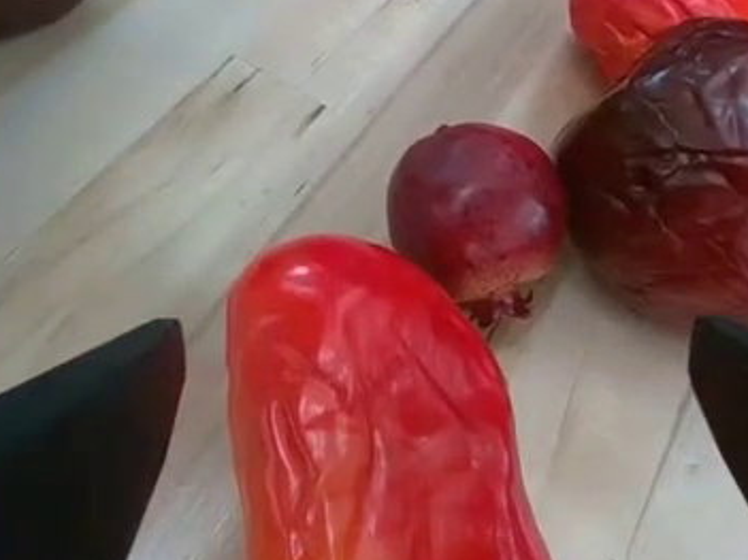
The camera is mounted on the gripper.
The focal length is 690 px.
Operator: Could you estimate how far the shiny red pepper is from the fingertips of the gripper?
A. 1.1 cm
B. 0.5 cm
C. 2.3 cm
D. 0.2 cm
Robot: C
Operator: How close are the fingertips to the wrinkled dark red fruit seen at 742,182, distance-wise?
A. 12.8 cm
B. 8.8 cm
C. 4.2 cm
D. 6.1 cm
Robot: B
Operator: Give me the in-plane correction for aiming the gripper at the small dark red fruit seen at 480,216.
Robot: right 1.3 cm, up 0.1 cm
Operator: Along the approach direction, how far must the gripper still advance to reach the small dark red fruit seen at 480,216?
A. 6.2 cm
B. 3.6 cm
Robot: A
